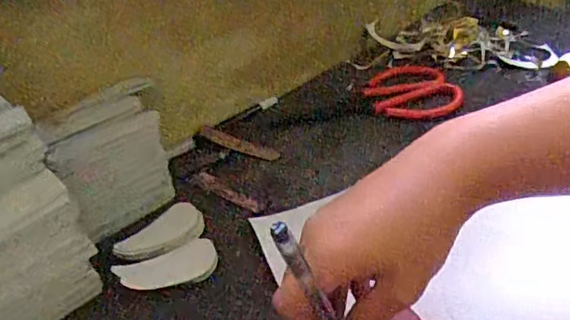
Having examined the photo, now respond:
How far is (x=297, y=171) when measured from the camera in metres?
0.486

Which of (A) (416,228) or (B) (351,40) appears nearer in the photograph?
(A) (416,228)

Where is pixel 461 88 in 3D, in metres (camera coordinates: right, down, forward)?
(0.186, -0.075, 0.562)

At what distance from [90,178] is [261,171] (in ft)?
0.480

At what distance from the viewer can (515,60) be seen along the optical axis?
1.986 feet

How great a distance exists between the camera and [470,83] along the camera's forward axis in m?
0.571

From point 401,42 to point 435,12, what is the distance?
0.080m

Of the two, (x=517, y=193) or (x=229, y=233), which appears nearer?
(x=517, y=193)

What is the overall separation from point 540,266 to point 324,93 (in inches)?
11.20

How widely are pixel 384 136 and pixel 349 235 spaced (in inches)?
10.27

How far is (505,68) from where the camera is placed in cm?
58.7

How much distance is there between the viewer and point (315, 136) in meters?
0.525

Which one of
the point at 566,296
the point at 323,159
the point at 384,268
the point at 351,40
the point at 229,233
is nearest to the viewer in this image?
the point at 384,268

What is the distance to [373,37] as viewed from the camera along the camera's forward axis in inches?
25.35

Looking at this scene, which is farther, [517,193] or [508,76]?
[508,76]

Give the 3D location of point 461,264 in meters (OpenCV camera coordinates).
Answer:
(0.120, 0.072, 0.364)

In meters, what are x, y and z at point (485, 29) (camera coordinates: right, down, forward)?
(0.239, -0.155, 0.633)

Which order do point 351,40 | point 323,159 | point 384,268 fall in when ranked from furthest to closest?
1. point 351,40
2. point 323,159
3. point 384,268

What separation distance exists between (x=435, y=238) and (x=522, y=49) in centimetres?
44.0

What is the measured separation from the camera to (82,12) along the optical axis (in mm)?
478

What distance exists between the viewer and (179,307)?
36.8 centimetres

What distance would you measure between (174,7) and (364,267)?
331 mm

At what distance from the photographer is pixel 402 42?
63.1 cm
